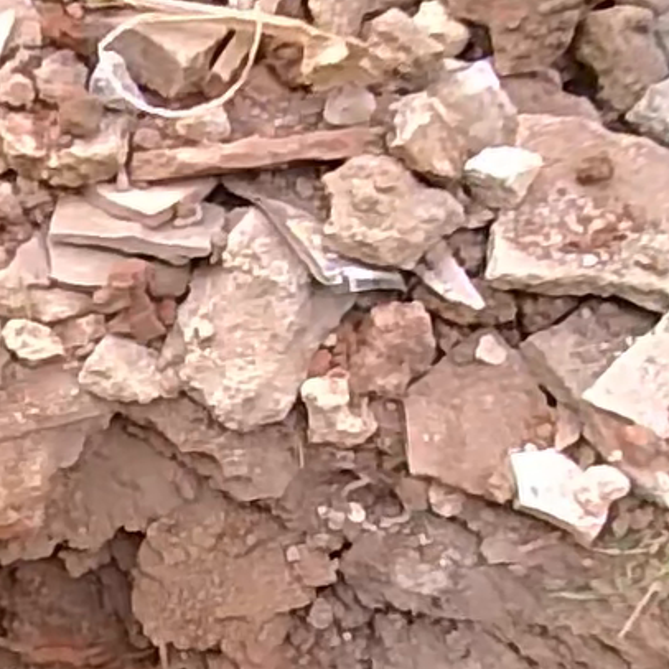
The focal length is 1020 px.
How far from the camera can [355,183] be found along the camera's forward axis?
0.444m

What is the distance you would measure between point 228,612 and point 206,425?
0.424 ft

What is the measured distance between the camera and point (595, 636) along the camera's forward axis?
517 millimetres

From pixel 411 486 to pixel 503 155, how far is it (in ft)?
0.536

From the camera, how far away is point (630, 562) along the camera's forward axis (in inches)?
19.54

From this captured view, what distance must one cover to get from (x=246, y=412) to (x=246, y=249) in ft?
0.245

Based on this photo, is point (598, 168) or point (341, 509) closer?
point (598, 168)

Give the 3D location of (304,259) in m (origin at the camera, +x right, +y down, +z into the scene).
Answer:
(-0.013, -0.032, 0.445)

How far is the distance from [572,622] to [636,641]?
0.031 metres

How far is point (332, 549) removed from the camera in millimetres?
530

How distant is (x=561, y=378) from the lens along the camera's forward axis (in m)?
0.486

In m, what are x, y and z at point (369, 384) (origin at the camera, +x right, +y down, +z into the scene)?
(0.015, 0.022, 0.455)

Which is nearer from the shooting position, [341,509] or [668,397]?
[668,397]

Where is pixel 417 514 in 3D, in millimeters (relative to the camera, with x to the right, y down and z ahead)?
(43, 94, 531)

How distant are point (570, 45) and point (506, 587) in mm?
264

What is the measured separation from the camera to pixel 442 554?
0.532m

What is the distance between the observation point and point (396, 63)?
0.462 m

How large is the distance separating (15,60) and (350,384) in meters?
0.213

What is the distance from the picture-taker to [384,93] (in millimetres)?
475

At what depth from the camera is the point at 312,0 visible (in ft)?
1.536

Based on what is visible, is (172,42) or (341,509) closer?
(172,42)
